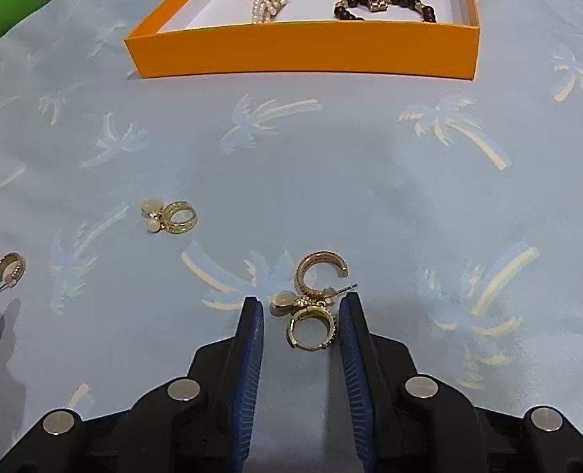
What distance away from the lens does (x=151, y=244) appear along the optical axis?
16.2cm

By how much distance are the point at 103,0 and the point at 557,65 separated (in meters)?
0.423

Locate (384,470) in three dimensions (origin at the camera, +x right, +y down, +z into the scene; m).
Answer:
(0.016, 0.042, 0.064)

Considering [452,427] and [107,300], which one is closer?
[452,427]

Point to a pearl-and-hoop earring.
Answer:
(310, 318)

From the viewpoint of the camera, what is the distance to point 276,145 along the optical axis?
0.602 feet

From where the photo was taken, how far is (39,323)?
0.148 metres

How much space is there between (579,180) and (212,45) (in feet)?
0.654

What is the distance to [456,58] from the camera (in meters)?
0.182

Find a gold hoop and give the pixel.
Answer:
(320,269)

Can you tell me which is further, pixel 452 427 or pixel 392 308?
pixel 392 308

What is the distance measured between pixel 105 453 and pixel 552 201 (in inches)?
6.45

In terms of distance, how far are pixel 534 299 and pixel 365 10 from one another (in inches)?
8.73

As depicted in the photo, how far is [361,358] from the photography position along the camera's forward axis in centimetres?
8.8

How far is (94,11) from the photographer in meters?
0.351

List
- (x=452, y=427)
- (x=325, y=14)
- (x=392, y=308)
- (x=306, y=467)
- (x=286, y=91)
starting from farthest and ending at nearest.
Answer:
(x=325, y=14) → (x=286, y=91) → (x=392, y=308) → (x=306, y=467) → (x=452, y=427)

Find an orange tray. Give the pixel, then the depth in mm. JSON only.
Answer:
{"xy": [300, 53], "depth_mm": 206}

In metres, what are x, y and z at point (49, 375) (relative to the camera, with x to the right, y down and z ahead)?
(-0.092, 0.055, 0.134)

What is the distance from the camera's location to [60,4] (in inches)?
15.57

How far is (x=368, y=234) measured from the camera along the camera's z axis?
14.7 cm
